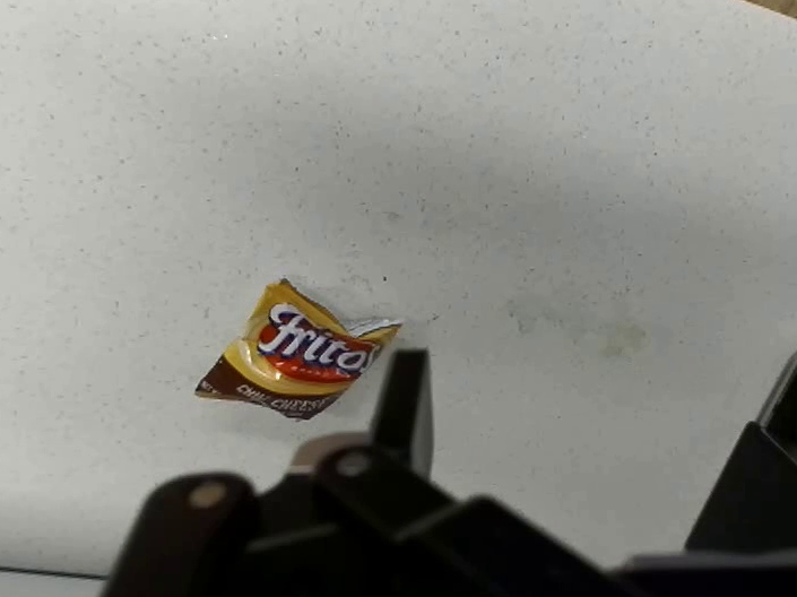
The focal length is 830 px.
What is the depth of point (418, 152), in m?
0.61
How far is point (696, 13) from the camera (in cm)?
60.4
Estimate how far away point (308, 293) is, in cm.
65.1
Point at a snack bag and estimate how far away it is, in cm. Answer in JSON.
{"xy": [301, 353], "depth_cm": 63.3}
